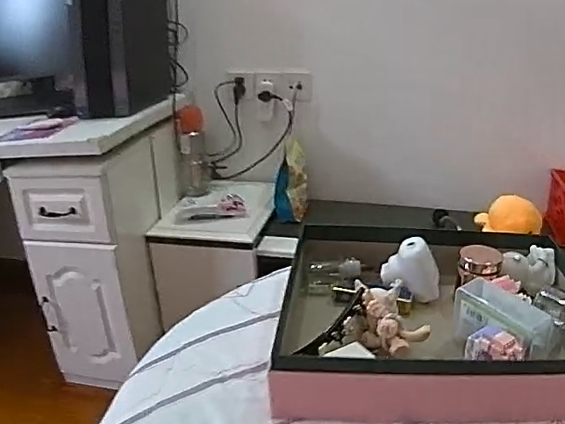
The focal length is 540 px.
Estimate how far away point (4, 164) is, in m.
1.109
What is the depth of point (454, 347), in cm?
47.6
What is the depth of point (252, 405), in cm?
40.4
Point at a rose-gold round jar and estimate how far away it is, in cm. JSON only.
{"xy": [479, 265], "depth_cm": 51.0}
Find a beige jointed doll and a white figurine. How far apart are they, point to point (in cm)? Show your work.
Beige jointed doll: pixel (389, 316), depth ≈ 45.5 cm
White figurine: pixel (416, 268), depth ≈ 53.0 cm
Difference in the image plane ≈ 5.3 cm
Depth difference = 53.0 - 45.5 = 7.5 cm
Distance = √(difference in the image plane² + depth difference²) = √(5.3² + 7.5²) = 9.2 cm
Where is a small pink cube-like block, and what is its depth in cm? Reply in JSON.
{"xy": [490, 347], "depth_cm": 40.3}
